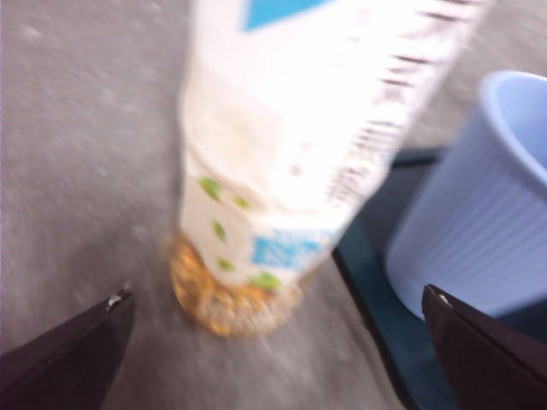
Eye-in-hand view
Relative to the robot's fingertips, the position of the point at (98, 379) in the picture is lower.
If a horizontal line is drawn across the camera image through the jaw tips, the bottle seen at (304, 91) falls above it.
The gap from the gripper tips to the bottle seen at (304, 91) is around 2.7 in.
